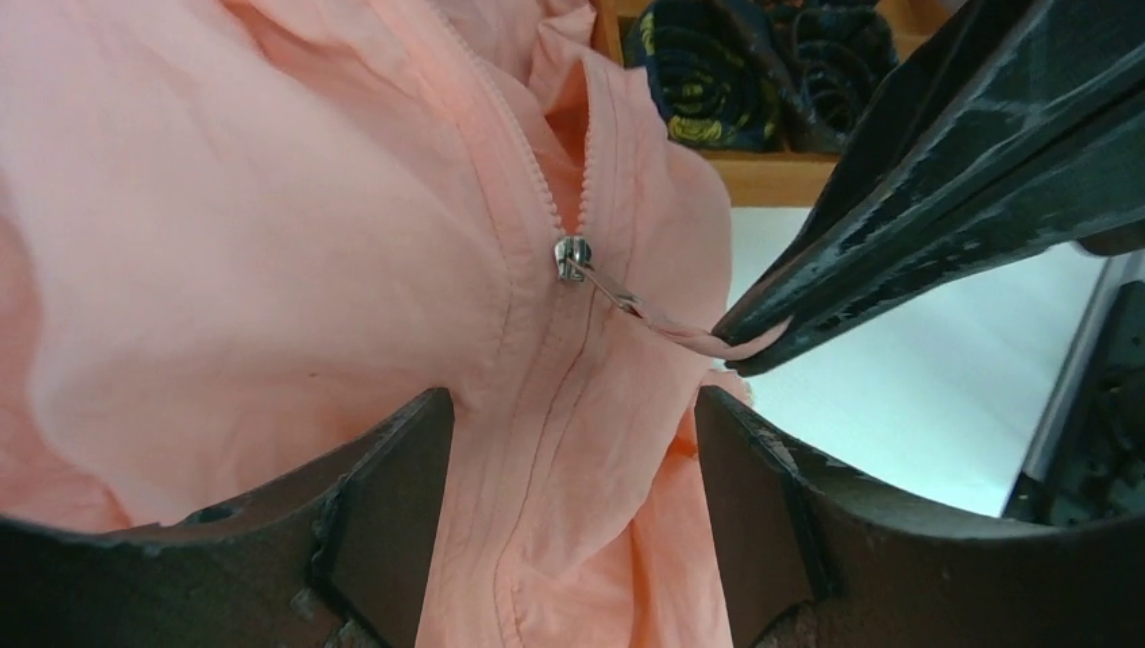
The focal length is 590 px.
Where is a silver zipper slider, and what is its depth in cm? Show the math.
Location: (570, 250)
Endpoints: (573, 235), (573, 281)
Size in pixels = 281 - 235 = 46 px
Physical size ~ 1.2 cm
Depth = focal length * physical size / size in pixels = 590 * 1.2 / 46 = 15.4 cm
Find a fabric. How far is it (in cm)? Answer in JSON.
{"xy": [304, 172], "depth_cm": 13.5}
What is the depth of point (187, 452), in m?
0.14
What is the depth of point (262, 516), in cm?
7.3
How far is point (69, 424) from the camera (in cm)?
12.6
